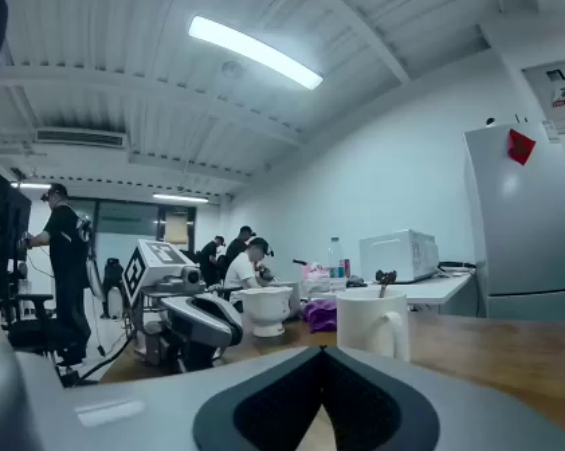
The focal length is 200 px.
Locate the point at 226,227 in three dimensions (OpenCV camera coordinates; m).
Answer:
(-1.406, 0.036, 5.128)

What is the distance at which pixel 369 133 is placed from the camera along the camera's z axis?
82.14 inches

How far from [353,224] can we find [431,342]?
1.997 meters

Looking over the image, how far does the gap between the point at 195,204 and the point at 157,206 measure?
94.6 cm

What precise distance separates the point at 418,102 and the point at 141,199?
225.42 inches

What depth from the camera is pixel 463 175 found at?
1.173 m

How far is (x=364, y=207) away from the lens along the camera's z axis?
202.3 centimetres

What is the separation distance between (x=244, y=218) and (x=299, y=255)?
2.148 metres

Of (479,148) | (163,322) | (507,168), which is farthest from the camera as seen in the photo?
(479,148)

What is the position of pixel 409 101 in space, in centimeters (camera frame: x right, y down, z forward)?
(122.2, -133.4, 168.9)

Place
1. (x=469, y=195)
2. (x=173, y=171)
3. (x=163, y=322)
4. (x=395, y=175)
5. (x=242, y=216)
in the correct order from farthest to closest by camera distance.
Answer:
1. (x=242, y=216)
2. (x=173, y=171)
3. (x=395, y=175)
4. (x=469, y=195)
5. (x=163, y=322)

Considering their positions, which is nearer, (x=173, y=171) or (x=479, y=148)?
(x=479, y=148)

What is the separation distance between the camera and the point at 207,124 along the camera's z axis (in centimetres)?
299.8

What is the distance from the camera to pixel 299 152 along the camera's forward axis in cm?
317.8

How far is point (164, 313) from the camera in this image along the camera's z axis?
0.232 metres

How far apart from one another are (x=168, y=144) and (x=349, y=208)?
333.3cm

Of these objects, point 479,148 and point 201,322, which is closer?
point 201,322

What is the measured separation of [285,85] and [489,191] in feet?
7.836

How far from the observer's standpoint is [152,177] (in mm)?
4452

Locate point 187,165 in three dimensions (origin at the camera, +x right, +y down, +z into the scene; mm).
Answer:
(-1880, -1186, 3951)

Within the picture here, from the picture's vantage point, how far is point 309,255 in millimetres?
2690

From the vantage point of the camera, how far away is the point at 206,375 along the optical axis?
68 millimetres

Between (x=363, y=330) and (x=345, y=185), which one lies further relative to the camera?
(x=345, y=185)
